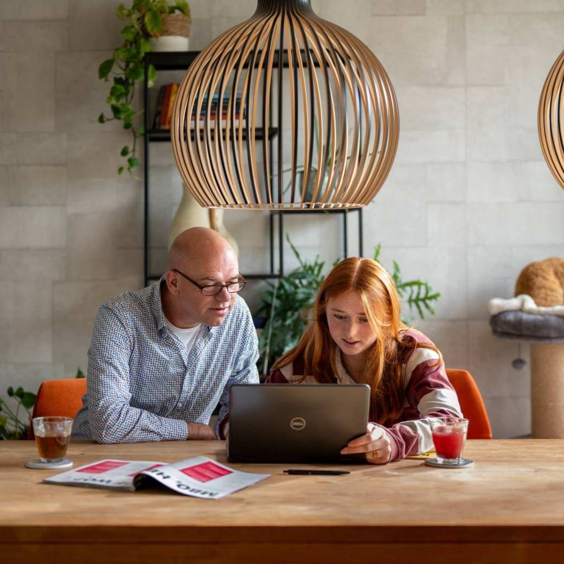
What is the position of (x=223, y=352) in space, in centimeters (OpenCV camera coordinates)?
(-18, 22, 235)

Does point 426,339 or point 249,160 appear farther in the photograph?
point 426,339

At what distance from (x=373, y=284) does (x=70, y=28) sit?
2.72 meters

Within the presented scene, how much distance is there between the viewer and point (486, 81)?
4.09 metres

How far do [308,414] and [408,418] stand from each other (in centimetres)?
49

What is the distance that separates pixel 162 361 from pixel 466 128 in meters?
2.51

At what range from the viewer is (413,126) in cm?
409

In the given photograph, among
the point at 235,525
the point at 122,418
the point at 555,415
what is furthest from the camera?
the point at 555,415

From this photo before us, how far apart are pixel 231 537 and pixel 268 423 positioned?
432 mm

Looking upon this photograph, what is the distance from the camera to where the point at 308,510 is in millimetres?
1371

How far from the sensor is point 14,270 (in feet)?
13.5

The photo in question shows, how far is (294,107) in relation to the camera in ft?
5.11

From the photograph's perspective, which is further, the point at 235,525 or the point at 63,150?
the point at 63,150

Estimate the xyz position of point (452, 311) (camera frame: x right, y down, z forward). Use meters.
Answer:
(0.92, 0.16, 4.16)

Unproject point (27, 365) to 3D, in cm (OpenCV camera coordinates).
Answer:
(-136, 44, 411)

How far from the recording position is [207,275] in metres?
2.27

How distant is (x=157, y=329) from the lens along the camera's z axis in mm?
2246

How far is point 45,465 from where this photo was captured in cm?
170

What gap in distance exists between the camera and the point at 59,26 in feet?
13.3

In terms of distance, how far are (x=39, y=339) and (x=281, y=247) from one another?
4.56 ft

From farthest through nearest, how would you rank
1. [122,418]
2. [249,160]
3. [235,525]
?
[122,418] → [249,160] → [235,525]

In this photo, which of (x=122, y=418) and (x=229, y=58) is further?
(x=122, y=418)

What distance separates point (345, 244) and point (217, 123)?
8.21 feet
